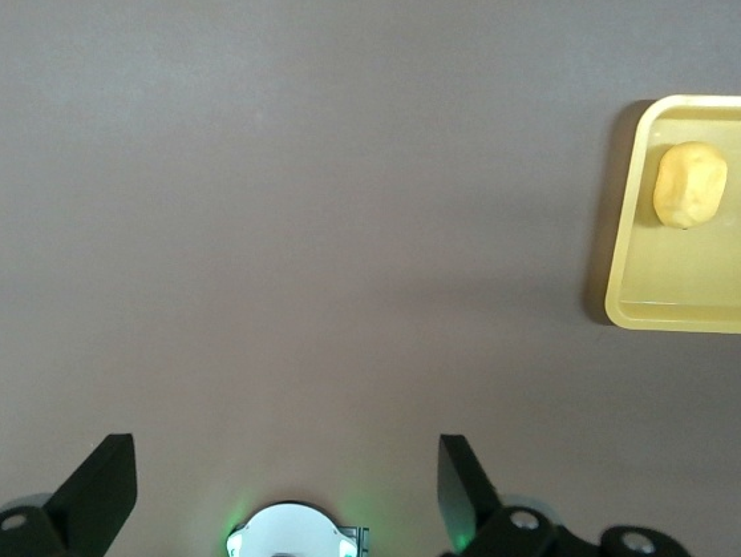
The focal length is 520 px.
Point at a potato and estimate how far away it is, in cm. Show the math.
Pixel: (688, 185)
Edges: (681, 228), (699, 142)
Apparent span = √((699 - 681)² + (228 - 142)²) = 88 px
Actual span ≈ 9.2 cm
Depth = focal length · actual span / apparent span = 520 · 9.2 / 88 = 54.4 cm
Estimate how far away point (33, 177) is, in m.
0.627
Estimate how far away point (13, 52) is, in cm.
58.9
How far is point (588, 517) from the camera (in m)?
0.693
